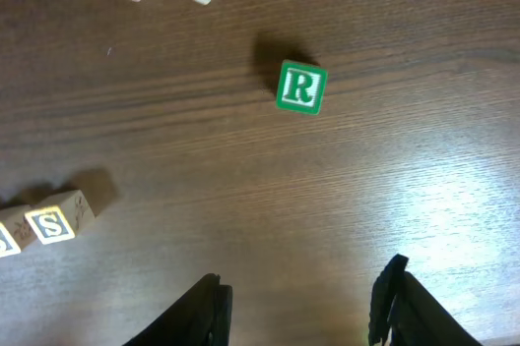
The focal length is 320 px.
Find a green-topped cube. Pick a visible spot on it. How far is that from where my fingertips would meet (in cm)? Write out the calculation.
Where the fingertips would meet: at (286, 293), depth ≈ 9.5 cm
Green-topped cube: at (303, 78), depth ≈ 21.3 cm
Forward = object depth - fingertip depth = 21.3 - 9.5 = 11.8 cm
Right of the fingertips ≈ 1.2 cm
Down from the fingertips ≈ -10.0 cm
Distance = √(forward² + right² + down²) = √(11.8² + 1.2² + (-10.0)²) = 15.5 cm
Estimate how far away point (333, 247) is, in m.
0.30
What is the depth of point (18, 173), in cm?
26.9
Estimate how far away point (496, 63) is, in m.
0.24
